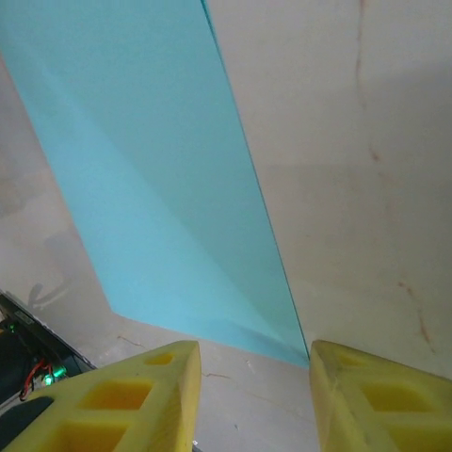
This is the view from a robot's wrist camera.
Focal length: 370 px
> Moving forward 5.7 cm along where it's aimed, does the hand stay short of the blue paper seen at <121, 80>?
no
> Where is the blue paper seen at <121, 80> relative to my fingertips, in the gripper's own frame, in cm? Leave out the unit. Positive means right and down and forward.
-3.5, -6.3, 3.0
